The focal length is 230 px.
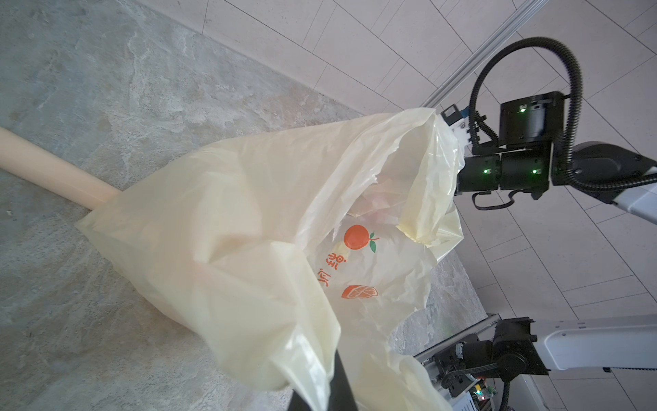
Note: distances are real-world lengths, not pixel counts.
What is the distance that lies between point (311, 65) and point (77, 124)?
56.6 cm

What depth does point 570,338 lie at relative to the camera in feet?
1.192

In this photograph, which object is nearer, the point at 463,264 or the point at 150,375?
the point at 150,375

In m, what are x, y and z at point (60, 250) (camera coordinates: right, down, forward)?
(-0.256, 0.033, 0.225)

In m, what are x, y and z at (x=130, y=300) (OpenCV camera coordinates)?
(-0.199, 0.084, 0.241)

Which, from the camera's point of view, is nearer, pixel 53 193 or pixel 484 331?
pixel 53 193

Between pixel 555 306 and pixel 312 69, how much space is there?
0.920 m

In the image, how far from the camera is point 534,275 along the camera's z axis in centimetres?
65.5

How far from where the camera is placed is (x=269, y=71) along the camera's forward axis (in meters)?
0.574

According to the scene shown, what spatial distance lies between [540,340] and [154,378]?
55.8 centimetres

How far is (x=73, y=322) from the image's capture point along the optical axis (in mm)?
210

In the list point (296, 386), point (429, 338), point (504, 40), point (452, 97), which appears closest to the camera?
point (296, 386)

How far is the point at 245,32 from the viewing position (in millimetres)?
552

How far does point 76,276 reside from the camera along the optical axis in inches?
8.84

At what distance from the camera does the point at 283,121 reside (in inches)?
20.09

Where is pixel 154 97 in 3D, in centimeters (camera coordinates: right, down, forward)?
(-25.4, -17.0, 35.3)

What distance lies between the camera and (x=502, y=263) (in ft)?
2.337

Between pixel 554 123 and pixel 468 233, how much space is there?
55.8cm

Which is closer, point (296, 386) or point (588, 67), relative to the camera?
point (296, 386)

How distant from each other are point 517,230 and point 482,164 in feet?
1.657

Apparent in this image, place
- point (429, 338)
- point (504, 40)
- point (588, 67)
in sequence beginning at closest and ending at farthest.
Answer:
point (429, 338) → point (588, 67) → point (504, 40)

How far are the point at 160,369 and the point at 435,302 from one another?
0.557 m

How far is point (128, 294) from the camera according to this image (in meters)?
0.242
